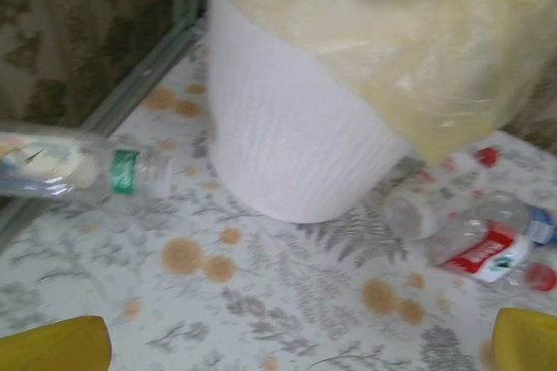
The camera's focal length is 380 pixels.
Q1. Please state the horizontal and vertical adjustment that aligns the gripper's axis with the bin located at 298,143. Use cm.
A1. right by 0.3 and down by 2.9

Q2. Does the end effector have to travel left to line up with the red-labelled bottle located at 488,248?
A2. no

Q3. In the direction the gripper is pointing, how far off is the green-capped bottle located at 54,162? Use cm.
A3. 20.0

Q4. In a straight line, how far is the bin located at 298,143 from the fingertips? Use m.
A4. 0.230

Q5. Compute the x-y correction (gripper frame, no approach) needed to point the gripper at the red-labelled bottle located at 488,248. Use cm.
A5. right by 21.6 and down by 16.7

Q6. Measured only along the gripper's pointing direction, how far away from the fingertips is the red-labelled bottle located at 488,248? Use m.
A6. 0.281

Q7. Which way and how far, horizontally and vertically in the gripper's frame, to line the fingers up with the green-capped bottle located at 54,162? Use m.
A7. left by 0.184 and down by 0.034

